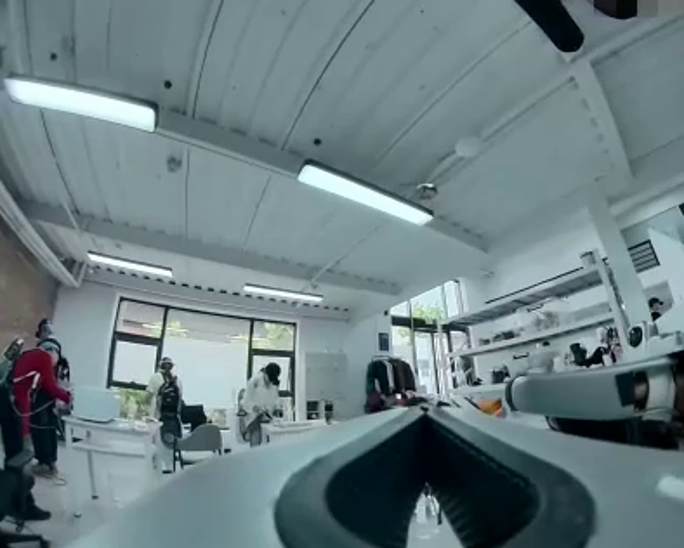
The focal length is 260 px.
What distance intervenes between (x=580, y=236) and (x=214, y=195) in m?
7.265

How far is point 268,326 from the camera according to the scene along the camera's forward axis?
5676 mm

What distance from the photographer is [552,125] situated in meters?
1.473

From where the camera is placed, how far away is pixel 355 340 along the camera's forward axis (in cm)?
594.3

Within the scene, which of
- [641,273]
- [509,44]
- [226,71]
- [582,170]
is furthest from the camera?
[641,273]

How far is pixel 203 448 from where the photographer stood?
2.309m

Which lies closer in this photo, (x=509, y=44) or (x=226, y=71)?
(x=509, y=44)

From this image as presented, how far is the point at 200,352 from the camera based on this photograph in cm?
499.3

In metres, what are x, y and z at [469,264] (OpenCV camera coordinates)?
(1.778, -0.142, 3.395)

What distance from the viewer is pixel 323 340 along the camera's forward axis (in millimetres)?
5710

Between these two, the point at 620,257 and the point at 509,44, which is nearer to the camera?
the point at 509,44

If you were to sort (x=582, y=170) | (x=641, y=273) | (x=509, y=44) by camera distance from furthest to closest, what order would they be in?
1. (x=641, y=273)
2. (x=582, y=170)
3. (x=509, y=44)

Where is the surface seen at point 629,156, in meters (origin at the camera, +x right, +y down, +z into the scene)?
(2.686, -1.226, 1.443)

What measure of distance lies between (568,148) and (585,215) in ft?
3.084

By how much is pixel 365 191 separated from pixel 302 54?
1.020 m

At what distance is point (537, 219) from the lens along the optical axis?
2.442 m

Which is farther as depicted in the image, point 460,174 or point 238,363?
point 238,363

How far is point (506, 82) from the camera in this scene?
129.6cm

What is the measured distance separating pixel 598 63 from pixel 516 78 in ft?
2.046

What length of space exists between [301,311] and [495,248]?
4.204 meters

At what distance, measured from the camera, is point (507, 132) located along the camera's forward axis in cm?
164.9

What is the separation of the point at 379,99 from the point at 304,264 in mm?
2727

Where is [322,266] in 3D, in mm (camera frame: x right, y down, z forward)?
(-304, -117, 4052)
